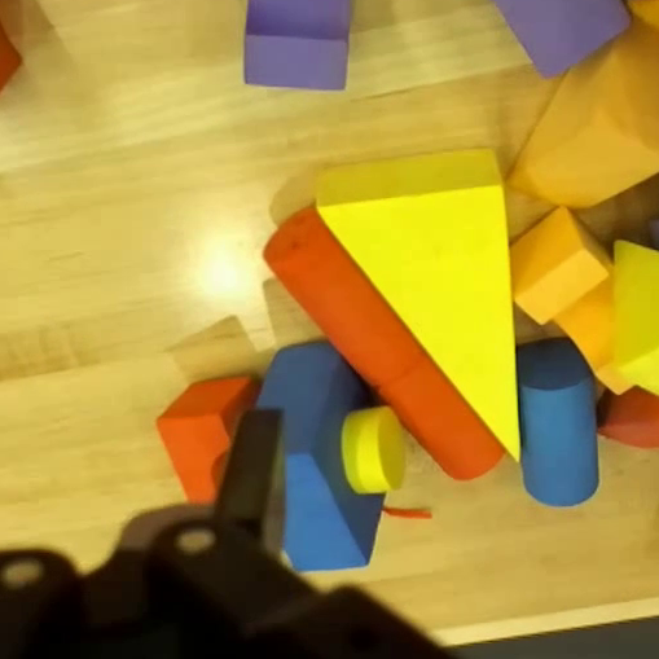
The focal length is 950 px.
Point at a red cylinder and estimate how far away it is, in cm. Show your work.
Pixel: (389, 355)
Opposite edges: (356, 370), (408, 328)
Apparent span = sqrt((408 - 356)^2 + (370 - 328)^2) = 67 px
True span ≈ 3.1 cm
Distance = focal length * true span / apparent span = 950 * 3.1 / 67 = 44.0 cm
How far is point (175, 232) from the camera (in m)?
0.424
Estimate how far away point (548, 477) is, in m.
0.460
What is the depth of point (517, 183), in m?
0.406
